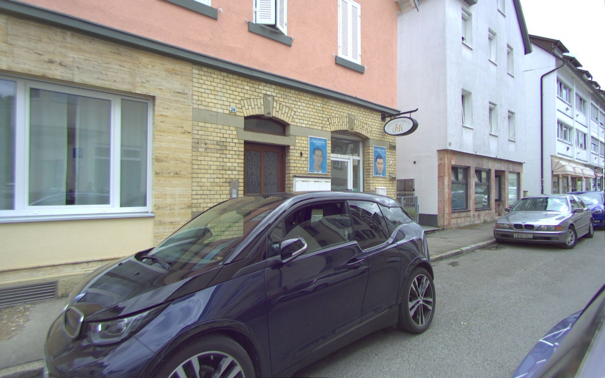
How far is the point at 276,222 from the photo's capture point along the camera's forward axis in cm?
412

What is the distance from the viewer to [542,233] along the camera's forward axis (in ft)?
27.3

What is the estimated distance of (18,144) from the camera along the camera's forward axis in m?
4.51

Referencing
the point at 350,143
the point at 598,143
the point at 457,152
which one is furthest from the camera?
the point at 598,143

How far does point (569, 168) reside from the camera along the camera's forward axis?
64.0 ft

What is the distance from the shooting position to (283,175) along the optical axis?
7350mm

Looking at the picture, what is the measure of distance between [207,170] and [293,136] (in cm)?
222

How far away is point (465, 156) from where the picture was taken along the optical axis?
40.8 ft

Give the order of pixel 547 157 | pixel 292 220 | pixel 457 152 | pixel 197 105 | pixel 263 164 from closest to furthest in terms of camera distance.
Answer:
pixel 292 220, pixel 197 105, pixel 263 164, pixel 457 152, pixel 547 157

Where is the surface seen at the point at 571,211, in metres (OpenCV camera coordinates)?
(7.60, 0.70, 8.71)

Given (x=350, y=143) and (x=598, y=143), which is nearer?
(x=350, y=143)

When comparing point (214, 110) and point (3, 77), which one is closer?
point (3, 77)

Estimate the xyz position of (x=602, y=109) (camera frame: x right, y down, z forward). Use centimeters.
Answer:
(2749, -661, 2827)

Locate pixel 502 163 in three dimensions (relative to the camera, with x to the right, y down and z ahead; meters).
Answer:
(9.77, -1.03, 14.96)

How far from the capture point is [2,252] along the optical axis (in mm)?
4232

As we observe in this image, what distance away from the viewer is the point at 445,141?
11.6 meters

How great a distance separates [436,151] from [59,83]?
11.3 metres

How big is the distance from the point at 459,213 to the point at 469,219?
1012 millimetres

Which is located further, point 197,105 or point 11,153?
point 197,105

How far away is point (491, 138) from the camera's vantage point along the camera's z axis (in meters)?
13.9

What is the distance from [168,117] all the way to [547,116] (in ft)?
77.9

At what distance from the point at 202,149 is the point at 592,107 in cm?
3323

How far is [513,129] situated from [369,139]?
459 inches
